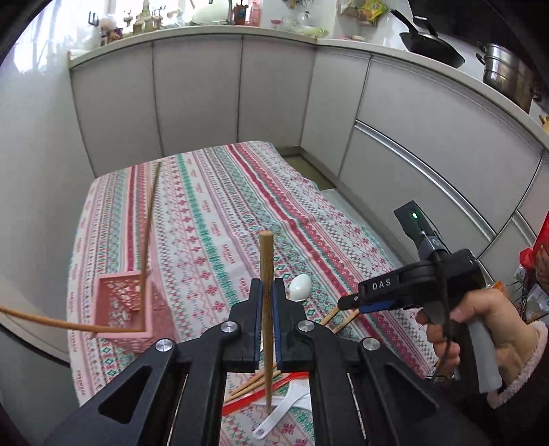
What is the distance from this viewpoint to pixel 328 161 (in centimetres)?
106.0

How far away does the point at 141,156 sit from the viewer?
34.57 inches

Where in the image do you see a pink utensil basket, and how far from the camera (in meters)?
[127,305], 0.239 meters

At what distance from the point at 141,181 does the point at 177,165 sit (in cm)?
11.6

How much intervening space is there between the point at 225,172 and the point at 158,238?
0.841 ft

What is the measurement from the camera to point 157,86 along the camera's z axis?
673mm

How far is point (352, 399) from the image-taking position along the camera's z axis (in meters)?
0.04

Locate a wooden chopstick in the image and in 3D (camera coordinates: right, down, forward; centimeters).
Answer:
[266, 261], at (-0.1, 1.6, 11.3)

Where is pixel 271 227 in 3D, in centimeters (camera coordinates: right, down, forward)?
(0.6, -0.7, 39.8)

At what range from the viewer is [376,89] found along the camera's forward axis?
0.62 meters

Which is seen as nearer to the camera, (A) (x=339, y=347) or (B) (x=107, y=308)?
(A) (x=339, y=347)

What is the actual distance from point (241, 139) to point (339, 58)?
683 mm

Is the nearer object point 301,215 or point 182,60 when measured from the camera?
point 301,215

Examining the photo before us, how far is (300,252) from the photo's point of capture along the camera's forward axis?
1.223 ft

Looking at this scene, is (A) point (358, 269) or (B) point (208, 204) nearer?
(A) point (358, 269)

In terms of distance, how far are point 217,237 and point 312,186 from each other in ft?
0.95

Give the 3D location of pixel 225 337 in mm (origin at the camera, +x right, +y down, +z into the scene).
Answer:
(-17, 41, 74)

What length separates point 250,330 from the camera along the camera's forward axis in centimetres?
7.9

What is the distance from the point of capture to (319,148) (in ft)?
3.60
